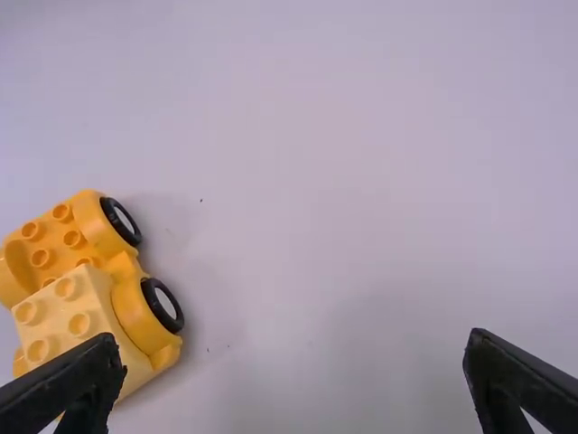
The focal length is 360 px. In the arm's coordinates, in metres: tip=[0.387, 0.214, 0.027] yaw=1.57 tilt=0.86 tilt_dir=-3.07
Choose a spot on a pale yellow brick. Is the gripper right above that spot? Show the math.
Pale yellow brick: pixel (60, 312)
Where the gripper would land: (305, 360)
Error right in the image ~ -0.090 m
Error up in the image ~ 0.016 m
Image right, in the arm's axes = (cos(yaw), sin(yaw)) = (cos(1.57), sin(1.57)) = (0.001, 1.000)
Image up, in the arm's axes = (-sin(yaw), cos(yaw)) = (-1.000, 0.001)
Move = error right * image right + error up * image up = -0.090 * (0.001, 1.000) + 0.016 * (-1.000, 0.001) = (-0.016, -0.090) m
New position = tip + move = (0.387, 0.214) + (-0.016, -0.090) = (0.371, 0.124) m
Length of the move = sqrt((-0.016)**2 + (-0.090)**2) = 0.091 m
Lined up (within 0.02 m)? 0.091 >= 0.02, so no
